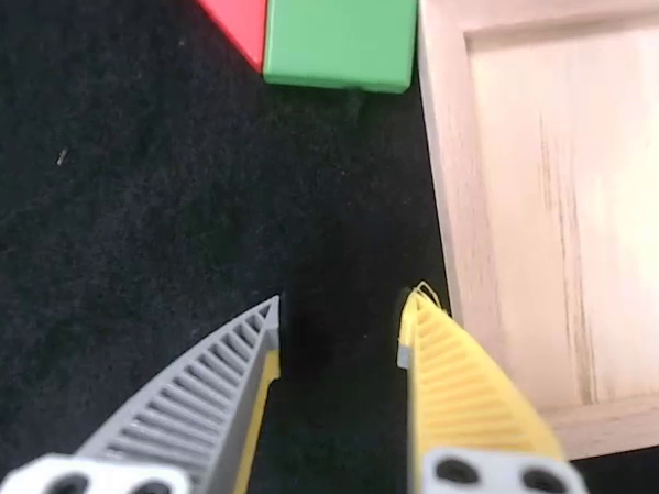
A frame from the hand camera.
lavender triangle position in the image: No lavender triangle in view.
